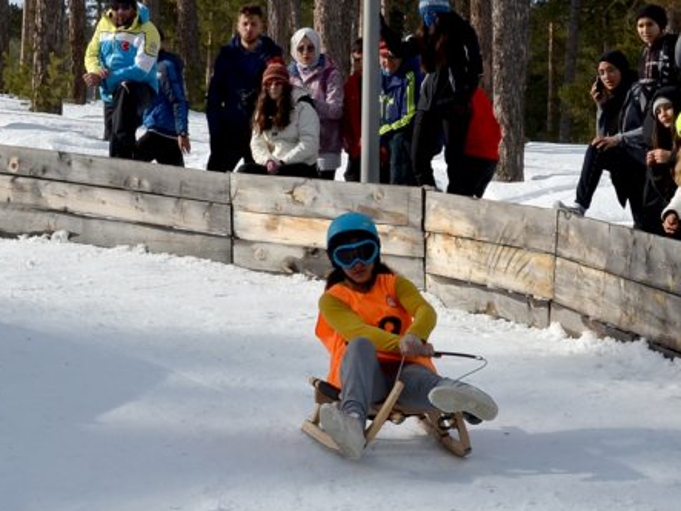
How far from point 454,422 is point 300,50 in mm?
4917

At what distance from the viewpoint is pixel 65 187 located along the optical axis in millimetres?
11388

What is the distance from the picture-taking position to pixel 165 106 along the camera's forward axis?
11609 mm

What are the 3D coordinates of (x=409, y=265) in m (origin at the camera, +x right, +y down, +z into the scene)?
(0.48, 0.07, 9.90)

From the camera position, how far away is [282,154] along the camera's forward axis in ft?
35.2

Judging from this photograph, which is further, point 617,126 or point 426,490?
point 617,126

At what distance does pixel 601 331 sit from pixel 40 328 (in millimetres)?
3401

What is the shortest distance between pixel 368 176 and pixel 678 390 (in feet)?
11.0

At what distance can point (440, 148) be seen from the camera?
34.8 ft

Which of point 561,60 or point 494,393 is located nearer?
point 494,393

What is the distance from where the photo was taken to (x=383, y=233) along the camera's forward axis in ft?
32.8

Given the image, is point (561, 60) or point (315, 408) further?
point (561, 60)

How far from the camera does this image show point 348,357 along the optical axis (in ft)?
21.6

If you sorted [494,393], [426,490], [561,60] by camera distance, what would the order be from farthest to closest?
[561,60] → [494,393] → [426,490]

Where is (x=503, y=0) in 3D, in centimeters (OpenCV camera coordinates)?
(193, -302, 1685)

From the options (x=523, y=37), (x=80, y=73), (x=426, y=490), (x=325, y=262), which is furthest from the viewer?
(x=80, y=73)

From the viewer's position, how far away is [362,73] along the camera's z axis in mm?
10969

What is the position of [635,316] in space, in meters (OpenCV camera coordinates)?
(1.70, 0.35, 8.26)

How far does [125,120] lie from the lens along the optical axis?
11722mm

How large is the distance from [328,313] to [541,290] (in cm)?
250

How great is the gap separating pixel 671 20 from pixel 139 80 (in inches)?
665

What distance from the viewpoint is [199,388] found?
758 cm

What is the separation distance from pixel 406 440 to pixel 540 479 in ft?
2.60
